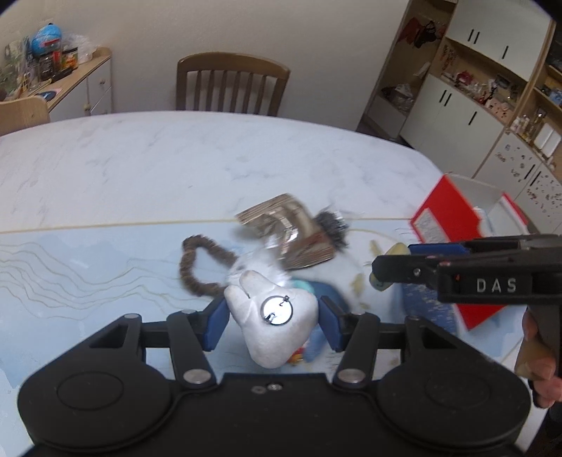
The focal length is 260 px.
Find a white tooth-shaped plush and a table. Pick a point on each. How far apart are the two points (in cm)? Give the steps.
White tooth-shaped plush: at (272, 315), depth ≈ 12.3 cm
Table: at (176, 165), depth ≈ 32.7 cm
Gap across the image ≈ 19.2 cm
Depth gap = 32.7 - 12.3 = 20.4 cm
Total distance = √(gap across the image² + depth gap²) = √(19.2² + 20.4²) = 28.0 cm
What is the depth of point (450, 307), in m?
0.284
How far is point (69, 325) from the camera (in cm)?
16.4
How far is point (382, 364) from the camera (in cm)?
21.6
